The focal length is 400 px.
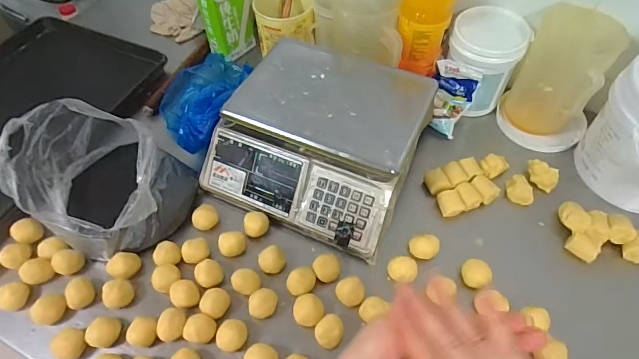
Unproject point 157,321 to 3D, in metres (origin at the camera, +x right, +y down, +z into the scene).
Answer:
(-0.230, 0.202, 0.570)

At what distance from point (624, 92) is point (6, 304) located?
98.1 cm

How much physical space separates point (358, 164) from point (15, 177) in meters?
0.533

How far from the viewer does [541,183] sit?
70.6cm

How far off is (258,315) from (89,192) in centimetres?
36.8

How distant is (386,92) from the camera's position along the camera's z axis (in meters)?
0.686

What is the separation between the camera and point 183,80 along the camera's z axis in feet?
2.808

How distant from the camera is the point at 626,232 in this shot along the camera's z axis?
0.629 m

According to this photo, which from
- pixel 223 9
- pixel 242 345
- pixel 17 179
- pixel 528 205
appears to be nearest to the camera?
pixel 242 345

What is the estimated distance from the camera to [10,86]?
94.0 cm

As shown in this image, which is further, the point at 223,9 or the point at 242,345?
the point at 223,9

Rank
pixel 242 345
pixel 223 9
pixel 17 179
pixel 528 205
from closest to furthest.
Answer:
pixel 242 345 → pixel 17 179 → pixel 528 205 → pixel 223 9

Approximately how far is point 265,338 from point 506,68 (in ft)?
2.025

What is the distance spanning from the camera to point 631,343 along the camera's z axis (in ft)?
1.839

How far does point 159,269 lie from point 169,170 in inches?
7.01

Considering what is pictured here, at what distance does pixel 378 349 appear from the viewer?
0.284m

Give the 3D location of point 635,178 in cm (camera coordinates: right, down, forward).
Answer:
(49.8, -0.1, 63.1)

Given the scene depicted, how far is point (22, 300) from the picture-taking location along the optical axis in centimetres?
60.7

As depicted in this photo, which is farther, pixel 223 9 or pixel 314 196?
pixel 223 9

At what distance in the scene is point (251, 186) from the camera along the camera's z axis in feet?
2.243

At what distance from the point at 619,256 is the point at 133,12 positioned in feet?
4.287

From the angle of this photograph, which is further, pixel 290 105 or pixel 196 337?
pixel 290 105

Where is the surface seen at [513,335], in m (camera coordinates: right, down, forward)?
(0.139, 0.112, 0.287)
